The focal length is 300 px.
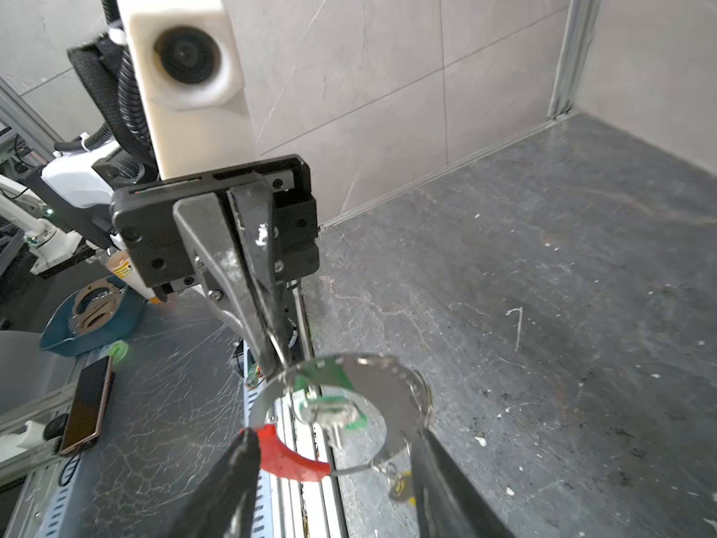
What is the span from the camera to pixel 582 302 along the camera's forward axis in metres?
0.461

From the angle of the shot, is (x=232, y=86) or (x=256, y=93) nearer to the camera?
(x=232, y=86)

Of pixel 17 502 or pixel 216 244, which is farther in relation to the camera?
pixel 17 502

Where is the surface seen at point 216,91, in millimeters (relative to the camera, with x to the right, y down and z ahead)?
(-53, -61, 107)

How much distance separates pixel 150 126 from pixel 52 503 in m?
0.708

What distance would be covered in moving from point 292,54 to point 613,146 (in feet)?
2.073

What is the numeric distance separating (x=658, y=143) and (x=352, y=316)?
2.084ft

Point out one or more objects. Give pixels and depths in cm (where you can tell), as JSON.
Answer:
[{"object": "yellow oblong plastic key tag", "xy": [399, 487], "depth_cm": 36.9}, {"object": "red curved plastic sleeve", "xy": [287, 458]}]

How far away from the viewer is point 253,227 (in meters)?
0.130

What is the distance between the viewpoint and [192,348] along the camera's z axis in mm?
596

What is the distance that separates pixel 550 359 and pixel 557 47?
25.29 inches

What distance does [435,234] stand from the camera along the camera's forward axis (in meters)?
0.612

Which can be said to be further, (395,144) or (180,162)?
(395,144)

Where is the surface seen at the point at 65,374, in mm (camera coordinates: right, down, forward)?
(-687, 231, 651)

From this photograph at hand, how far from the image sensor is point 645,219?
0.514 meters

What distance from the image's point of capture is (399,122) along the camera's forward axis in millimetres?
688

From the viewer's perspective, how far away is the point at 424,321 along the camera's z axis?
505 mm

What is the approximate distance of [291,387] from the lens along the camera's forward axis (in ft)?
0.367
